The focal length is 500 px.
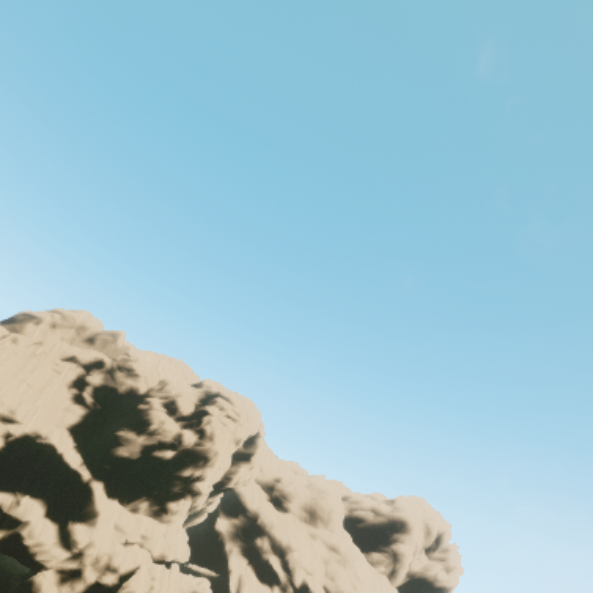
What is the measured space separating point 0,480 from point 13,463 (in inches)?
71.4

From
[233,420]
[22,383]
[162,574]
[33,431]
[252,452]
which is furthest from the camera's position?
[252,452]

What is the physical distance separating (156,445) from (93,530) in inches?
402

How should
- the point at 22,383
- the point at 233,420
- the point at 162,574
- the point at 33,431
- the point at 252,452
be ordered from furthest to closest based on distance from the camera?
the point at 252,452 → the point at 233,420 → the point at 22,383 → the point at 33,431 → the point at 162,574

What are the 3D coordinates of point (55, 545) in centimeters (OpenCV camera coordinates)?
(-2096, 2182, 4011)

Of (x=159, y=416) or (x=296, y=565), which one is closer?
(x=159, y=416)

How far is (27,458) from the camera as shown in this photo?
1766 inches

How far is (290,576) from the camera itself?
61399 millimetres

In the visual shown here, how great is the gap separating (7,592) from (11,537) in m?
4.31

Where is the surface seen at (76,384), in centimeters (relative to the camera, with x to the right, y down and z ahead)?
(-2553, 1052, 5525)

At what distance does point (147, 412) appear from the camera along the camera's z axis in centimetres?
5272

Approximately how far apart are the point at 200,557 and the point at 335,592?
62.1 feet

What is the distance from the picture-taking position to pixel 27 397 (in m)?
49.3

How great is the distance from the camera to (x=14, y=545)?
39.4m

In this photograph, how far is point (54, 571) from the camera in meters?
38.3

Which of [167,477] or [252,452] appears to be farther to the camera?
[252,452]

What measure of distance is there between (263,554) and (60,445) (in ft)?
107

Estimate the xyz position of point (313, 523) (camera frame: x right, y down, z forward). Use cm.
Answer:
(247, 3546, 7497)

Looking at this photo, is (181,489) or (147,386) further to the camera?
(147,386)

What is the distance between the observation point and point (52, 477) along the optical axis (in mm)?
45435

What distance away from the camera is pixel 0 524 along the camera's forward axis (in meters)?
40.2

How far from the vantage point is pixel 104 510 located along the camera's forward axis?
145 ft

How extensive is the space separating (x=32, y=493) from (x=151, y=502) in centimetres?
1142
